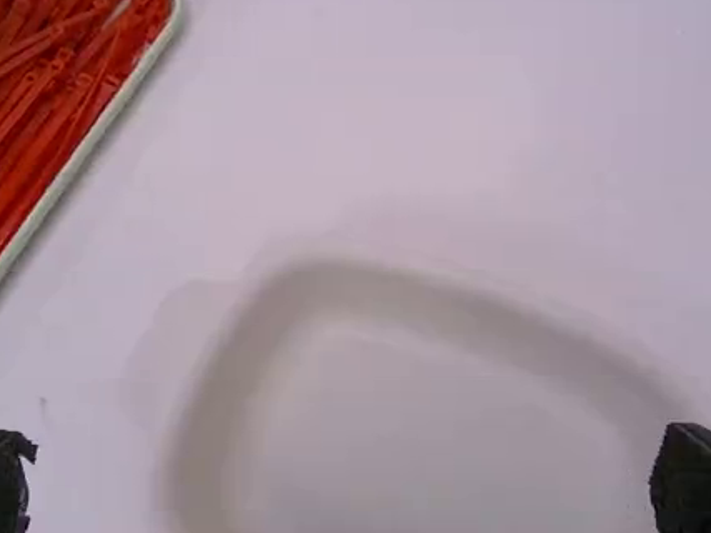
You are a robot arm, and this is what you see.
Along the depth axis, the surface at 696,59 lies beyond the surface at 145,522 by 8.2 cm.
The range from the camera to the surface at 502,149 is 33.4 cm.
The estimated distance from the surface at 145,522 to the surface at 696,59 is 35.7 cm.
